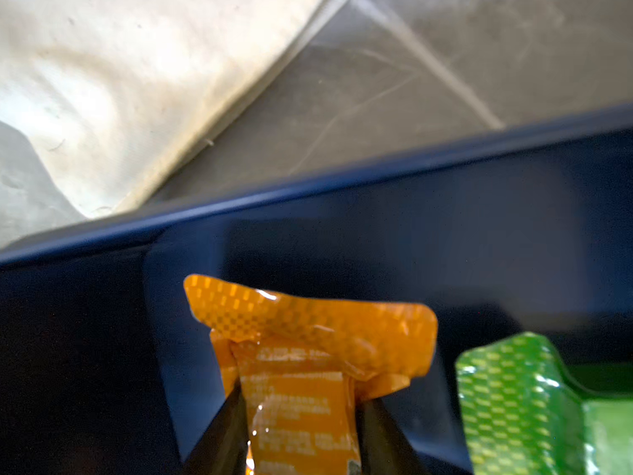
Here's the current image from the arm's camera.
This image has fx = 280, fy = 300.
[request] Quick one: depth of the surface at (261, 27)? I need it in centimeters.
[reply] Approximately 8.6 centimeters.
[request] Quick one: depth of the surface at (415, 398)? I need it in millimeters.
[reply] Approximately 100 millimeters.
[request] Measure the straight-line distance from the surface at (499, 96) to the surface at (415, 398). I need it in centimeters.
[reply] Approximately 9.5 centimeters.
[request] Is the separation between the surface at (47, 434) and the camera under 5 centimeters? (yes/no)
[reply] No.
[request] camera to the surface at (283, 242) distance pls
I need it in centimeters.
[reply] Approximately 9.7 centimeters.
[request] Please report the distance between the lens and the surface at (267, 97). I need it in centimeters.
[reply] Approximately 9.6 centimeters.
